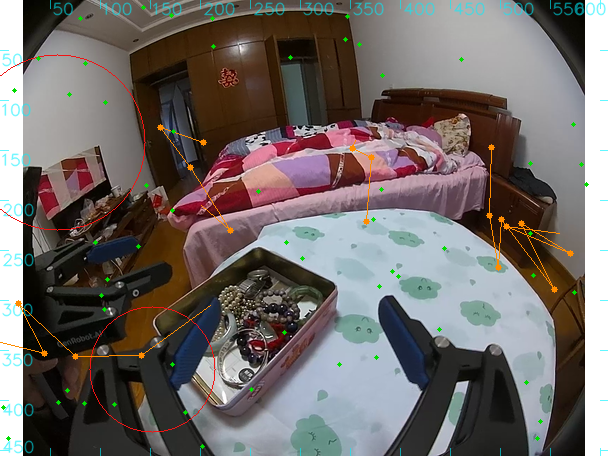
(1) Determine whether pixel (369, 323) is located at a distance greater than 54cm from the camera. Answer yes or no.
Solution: no
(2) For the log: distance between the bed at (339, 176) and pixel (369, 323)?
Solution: 83.3cm
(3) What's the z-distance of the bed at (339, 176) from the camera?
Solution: 97.3cm
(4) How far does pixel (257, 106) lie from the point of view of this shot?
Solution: 278.5cm
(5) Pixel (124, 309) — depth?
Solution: 9.3cm
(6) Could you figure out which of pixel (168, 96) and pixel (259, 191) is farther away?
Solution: pixel (168, 96)
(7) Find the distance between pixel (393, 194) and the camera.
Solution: 97.6cm
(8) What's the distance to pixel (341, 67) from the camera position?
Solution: 262.2cm
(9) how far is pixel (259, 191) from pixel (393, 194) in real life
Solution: 64.7cm
